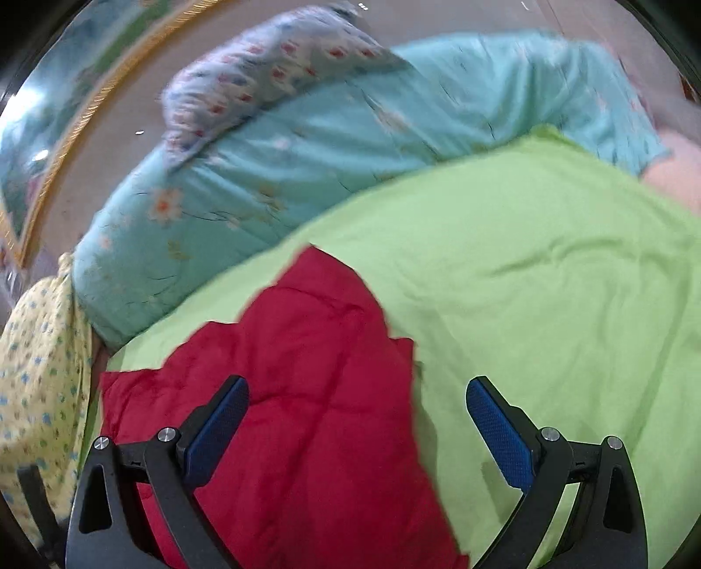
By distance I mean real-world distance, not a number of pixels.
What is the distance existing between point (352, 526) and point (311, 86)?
0.689 meters

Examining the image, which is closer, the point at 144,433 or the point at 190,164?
the point at 144,433

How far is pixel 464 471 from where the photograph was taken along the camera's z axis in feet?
0.506

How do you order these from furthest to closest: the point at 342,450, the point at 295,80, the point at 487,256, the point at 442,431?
the point at 295,80, the point at 487,256, the point at 442,431, the point at 342,450

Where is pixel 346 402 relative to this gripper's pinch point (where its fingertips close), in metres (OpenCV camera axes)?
(-0.006, 0.024, 0.021)

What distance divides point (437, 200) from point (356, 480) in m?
0.427

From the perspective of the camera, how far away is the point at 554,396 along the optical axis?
0.464 feet

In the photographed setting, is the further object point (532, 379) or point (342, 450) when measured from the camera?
point (532, 379)

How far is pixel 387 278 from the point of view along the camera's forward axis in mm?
349

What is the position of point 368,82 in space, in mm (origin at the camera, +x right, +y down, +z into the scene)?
(30, -480, 448)

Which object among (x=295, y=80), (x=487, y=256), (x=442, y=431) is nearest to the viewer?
(x=442, y=431)

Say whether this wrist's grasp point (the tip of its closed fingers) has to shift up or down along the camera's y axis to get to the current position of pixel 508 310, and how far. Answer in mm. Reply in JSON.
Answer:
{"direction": "up", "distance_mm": 26}

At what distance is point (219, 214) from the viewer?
51.5 centimetres

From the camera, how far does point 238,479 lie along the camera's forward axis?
12.8 centimetres

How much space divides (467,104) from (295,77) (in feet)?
1.280

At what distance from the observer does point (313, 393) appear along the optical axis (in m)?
0.162

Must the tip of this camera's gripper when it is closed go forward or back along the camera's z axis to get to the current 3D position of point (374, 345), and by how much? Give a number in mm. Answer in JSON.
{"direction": "forward", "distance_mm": 54}

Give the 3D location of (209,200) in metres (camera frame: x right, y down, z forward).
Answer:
(-0.315, -0.215, 0.494)

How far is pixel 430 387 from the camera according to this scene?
217 millimetres

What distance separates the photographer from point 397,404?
14.8 centimetres

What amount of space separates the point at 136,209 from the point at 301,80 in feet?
1.594

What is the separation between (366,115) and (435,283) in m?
0.418

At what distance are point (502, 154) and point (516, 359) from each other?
1.635 feet

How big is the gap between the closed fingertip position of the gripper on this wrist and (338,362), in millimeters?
46

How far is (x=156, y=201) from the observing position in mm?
462

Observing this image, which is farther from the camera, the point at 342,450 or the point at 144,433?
the point at 144,433

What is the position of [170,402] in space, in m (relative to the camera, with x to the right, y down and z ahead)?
(-0.181, 0.102, 0.205)
